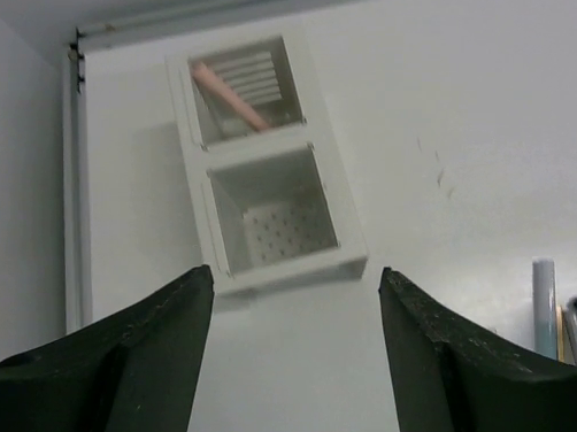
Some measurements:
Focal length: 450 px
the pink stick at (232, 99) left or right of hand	Left.
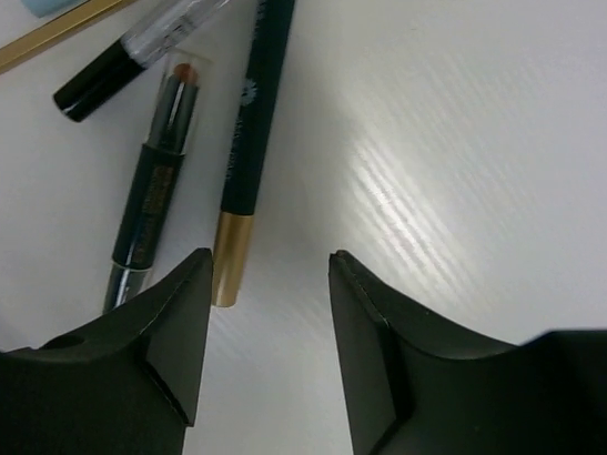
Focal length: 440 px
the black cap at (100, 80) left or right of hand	Left.
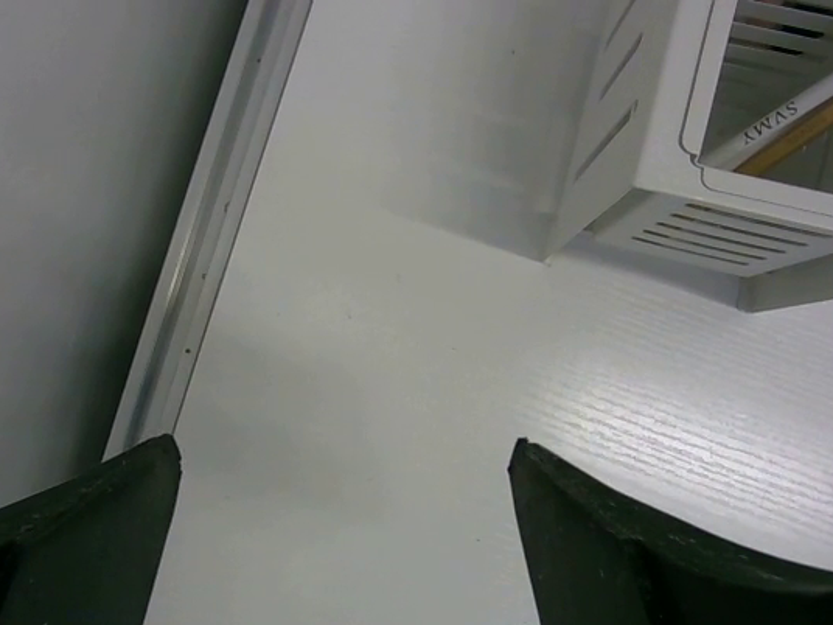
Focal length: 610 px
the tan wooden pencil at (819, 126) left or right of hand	Right.
